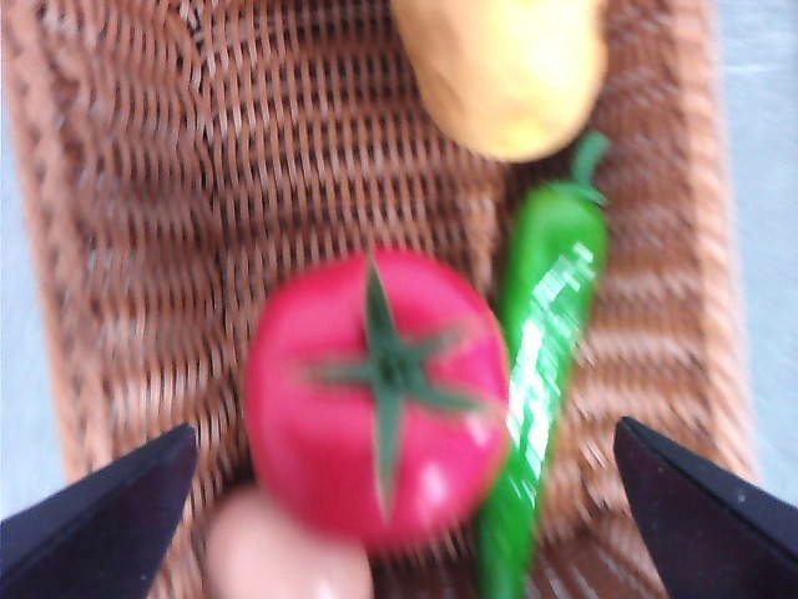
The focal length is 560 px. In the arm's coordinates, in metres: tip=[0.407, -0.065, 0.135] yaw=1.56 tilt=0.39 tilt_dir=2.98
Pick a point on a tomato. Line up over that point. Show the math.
Tomato: pixel (374, 394)
Where the gripper would land: (407, 419)
Error right in the picture ~ -0.008 m
Error up in the picture ~ 0.006 m
Picture right, in the arm's axes = (cos(yaw), sin(yaw)) = (cos(1.56), sin(1.56)) = (0.011, 1.000)
Picture up, in the arm's axes = (-sin(yaw), cos(yaw)) = (-1.000, 0.011)
Move = error right * picture right + error up * picture up = -0.008 * (0.011, 1.000) + 0.006 * (-1.000, 0.011) = (-0.006, -0.008) m
Goal = tip + move = (0.407, -0.065) + (-0.006, -0.008) = (0.401, -0.073) m
Length of the move = sqrt((-0.006)**2 + (-0.008)**2) = 0.010 m
Lined up before moving (within 0.02 m)? 0.010 < 0.02, so yes
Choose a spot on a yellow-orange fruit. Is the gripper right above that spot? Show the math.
Yellow-orange fruit: pixel (505, 68)
Where the gripper would land: (407, 419)
Error right in the picture ~ 0.031 m
Error up in the picture ~ 0.099 m
Picture right, in the arm's axes = (cos(yaw), sin(yaw)) = (cos(1.56), sin(1.56)) = (0.011, 1.000)
Picture up, in the arm's axes = (-sin(yaw), cos(yaw)) = (-1.000, 0.011)
Move = error right * picture right + error up * picture up = 0.031 * (0.011, 1.000) + 0.099 * (-1.000, 0.011) = (-0.099, 0.032) m
Goal = tip + move = (0.407, -0.065) + (-0.099, 0.032) = (0.308, -0.033) m
Length of the move = sqrt((-0.099)**2 + 0.032**2) = 0.104 m
Lined up (within 0.02 m)? 0.104 >= 0.02, so no
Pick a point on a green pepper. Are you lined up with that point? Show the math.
Green pepper: pixel (543, 362)
Where the gripper would land: (407, 419)
Error right in the picture ~ 0.049 m
Error up in the picture ~ 0.011 m
Picture right, in the arm's axes = (cos(yaw), sin(yaw)) = (cos(1.56), sin(1.56)) = (0.011, 1.000)
Picture up, in the arm's axes = (-sin(yaw), cos(yaw)) = (-1.000, 0.011)
Move = error right * picture right + error up * picture up = 0.049 * (0.011, 1.000) + 0.011 * (-1.000, 0.011) = (-0.010, 0.049) m
Goal = tip + move = (0.407, -0.065) + (-0.010, 0.049) = (0.397, -0.016) m
Length of the move = sqrt((-0.010)**2 + 0.049**2) = 0.050 m
Lined up (within 0.02 m)? 0.050 >= 0.02, so no
